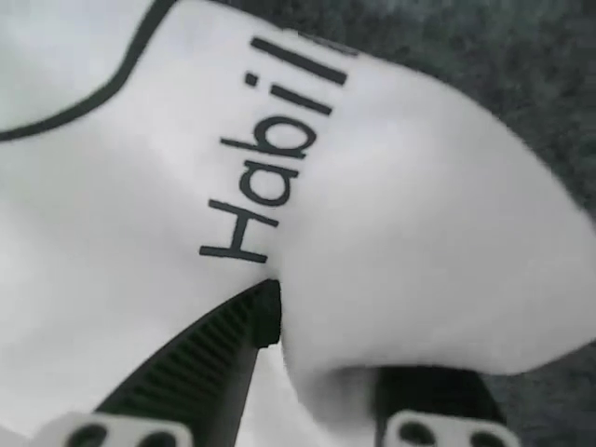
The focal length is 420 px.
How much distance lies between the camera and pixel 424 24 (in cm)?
9.8

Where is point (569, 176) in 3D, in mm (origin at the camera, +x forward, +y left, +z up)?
(111, -69, 13)

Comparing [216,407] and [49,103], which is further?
[49,103]

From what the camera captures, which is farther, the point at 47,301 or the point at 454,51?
the point at 47,301

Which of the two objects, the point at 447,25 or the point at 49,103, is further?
the point at 49,103

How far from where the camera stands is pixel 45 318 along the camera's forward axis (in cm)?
15.1

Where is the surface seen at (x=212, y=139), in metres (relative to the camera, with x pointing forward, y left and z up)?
(0.127, 0.029, 0.026)

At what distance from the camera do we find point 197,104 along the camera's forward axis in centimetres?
12.3

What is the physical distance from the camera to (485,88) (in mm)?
103

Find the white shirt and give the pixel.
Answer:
(419,234)

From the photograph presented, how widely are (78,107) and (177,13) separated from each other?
0.05m

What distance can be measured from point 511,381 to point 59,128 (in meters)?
0.16

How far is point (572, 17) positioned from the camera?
0.10m

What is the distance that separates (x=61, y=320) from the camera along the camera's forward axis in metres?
0.15

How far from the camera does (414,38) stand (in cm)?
10.0

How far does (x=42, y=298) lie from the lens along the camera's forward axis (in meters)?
0.15

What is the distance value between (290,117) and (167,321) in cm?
8.5
